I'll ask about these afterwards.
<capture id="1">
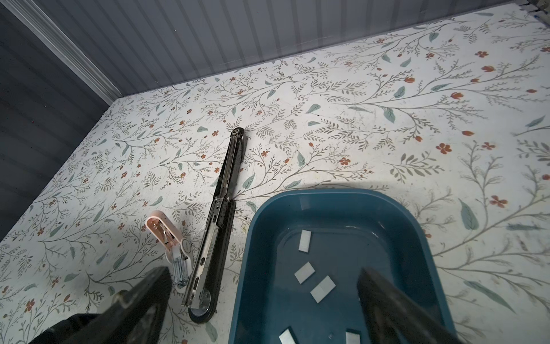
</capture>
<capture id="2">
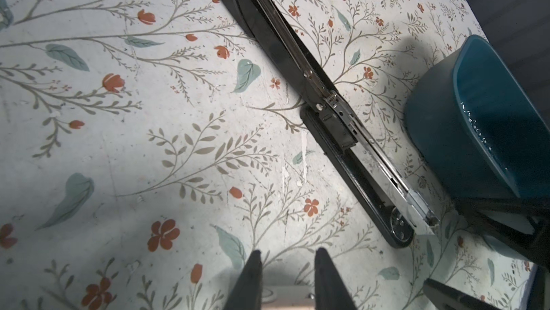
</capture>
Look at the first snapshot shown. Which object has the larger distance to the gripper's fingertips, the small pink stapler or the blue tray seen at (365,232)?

the small pink stapler

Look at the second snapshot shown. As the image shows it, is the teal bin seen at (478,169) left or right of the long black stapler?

right

